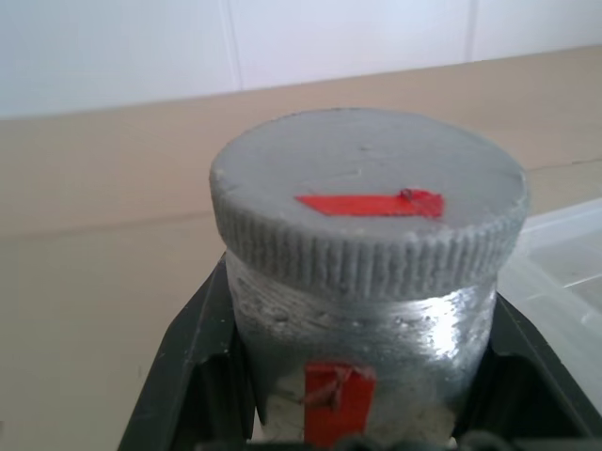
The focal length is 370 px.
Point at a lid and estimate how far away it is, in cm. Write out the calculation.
Pixel: (367, 201)
Edge pixels: (213, 204), (527, 204)
Size in pixels = 527 - 213 = 314 px
Real size ≈ 4.7 cm
Depth = focal length * real size / size in pixels = 370 * 4.7 / 314 = 5.5 cm
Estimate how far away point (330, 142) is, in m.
0.066
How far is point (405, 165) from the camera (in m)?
0.060
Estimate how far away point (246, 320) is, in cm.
6.0
